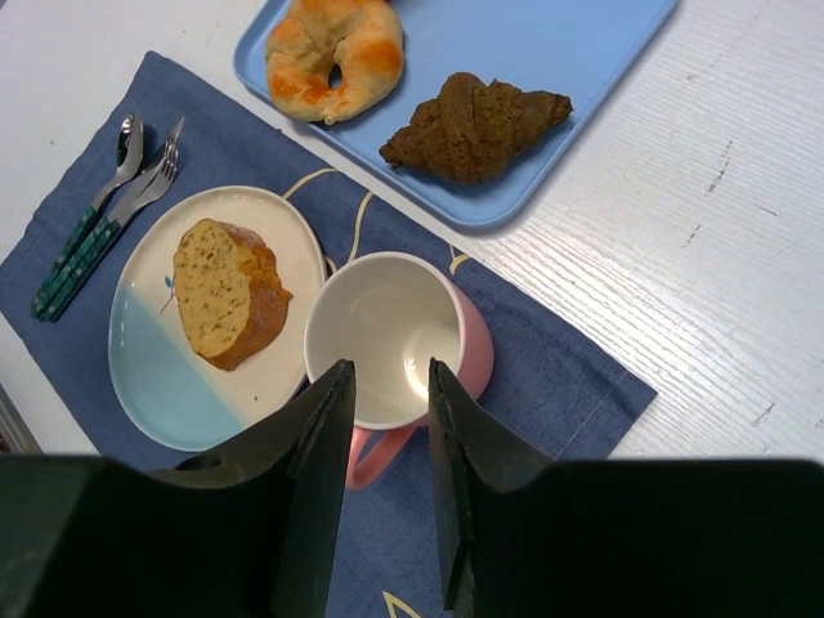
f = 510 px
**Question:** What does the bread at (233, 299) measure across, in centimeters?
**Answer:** 7.9 centimeters

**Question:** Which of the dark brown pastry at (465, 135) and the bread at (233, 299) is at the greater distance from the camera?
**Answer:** The bread

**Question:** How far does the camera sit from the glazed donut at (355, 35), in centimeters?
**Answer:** 36.3 centimeters

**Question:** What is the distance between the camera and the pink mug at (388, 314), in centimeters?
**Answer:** 27.6 centimeters

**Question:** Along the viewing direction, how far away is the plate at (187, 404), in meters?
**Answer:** 0.387 meters

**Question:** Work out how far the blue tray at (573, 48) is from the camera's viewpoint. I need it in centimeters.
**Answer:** 33.7 centimeters

